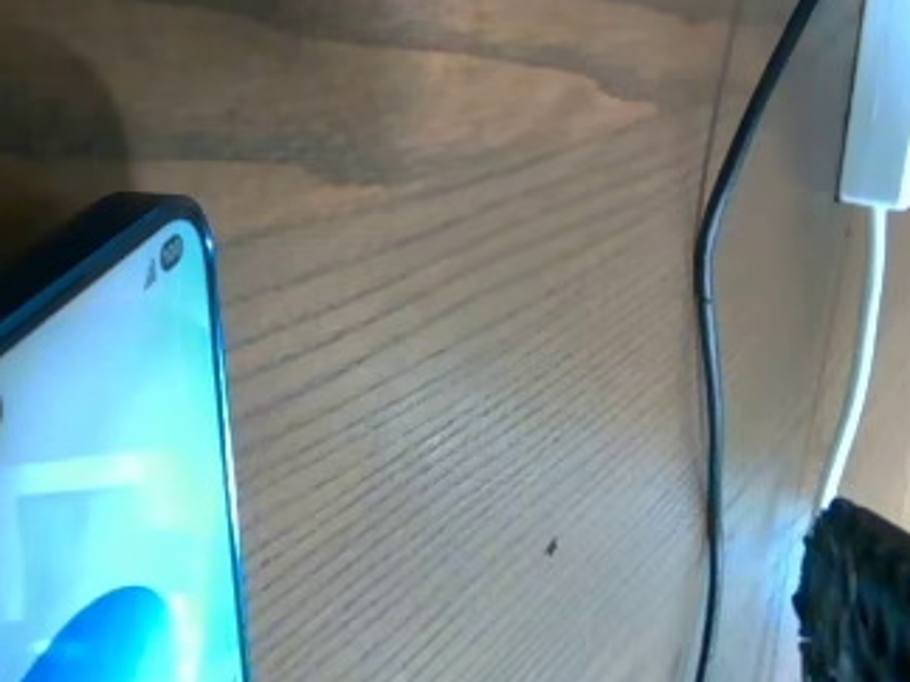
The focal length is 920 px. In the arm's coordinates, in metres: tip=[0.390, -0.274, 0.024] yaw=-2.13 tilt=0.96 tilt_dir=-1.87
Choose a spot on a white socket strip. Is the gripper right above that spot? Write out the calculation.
White socket strip: at (900, 43)
Where the gripper would land: (260, 488)
Gap right in the picture ≈ 0.342 m
Gap up in the picture ≈ 0.040 m
Picture right, in the arm's axes = (cos(yaw), sin(yaw)) = (cos(-2.13), sin(-2.13)) = (-0.531, -0.848)
Picture up, in the arm's axes = (-sin(yaw), cos(yaw)) = (0.848, -0.531)
Move = gap right × picture right + gap up × picture up = 0.342 × (-0.531, -0.848) + 0.040 × (0.848, -0.531) = (-0.148, -0.311) m
Goal = tip + move = (0.390, -0.274) + (-0.148, -0.311) = (0.242, -0.585) m
Distance to move = √((-0.148)² + (-0.311)²) = 0.344 m
Lined up (within 0.02 m)? 0.344 ≥ 0.02, so no
